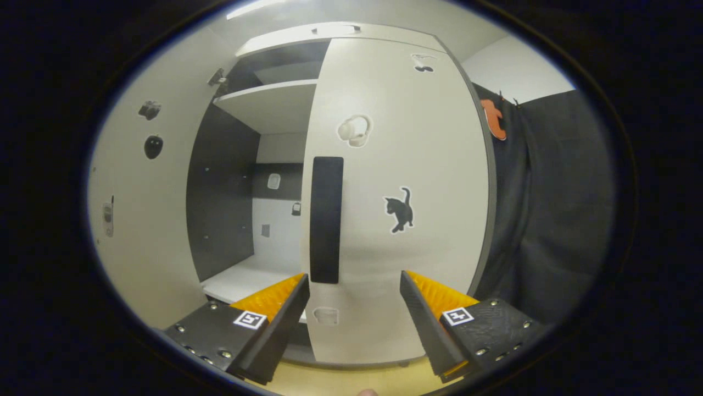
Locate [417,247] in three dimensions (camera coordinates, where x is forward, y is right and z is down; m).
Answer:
(0.186, 0.074, 0.058)

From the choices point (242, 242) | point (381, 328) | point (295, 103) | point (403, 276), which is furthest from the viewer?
point (242, 242)

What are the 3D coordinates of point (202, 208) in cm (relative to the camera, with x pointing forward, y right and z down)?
(26.3, -30.5, 1.5)

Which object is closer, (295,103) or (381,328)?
(381,328)

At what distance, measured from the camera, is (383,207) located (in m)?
0.186

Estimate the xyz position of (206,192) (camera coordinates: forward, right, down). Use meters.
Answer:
(0.273, -0.305, -0.024)

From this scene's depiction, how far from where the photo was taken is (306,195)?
0.600ft

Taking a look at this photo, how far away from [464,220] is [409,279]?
4.79 inches

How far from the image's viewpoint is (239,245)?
0.407 meters

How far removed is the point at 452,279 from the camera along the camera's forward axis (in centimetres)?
18.7

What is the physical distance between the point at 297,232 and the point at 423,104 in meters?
0.477

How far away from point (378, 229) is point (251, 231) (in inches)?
18.13

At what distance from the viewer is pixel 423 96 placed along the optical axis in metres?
0.187

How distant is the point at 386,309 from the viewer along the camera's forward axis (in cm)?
18.5

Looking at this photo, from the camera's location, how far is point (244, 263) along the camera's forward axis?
0.394m

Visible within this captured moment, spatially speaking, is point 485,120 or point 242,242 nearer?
point 485,120

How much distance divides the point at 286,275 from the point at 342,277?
25.8cm

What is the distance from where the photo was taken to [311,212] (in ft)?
0.505

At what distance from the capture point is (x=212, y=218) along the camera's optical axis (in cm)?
29.8

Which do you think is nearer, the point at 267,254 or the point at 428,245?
the point at 428,245

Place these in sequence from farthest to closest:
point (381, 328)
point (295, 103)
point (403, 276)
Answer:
point (295, 103), point (381, 328), point (403, 276)

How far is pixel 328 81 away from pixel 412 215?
22.5 centimetres

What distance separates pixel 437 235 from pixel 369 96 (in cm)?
21.2
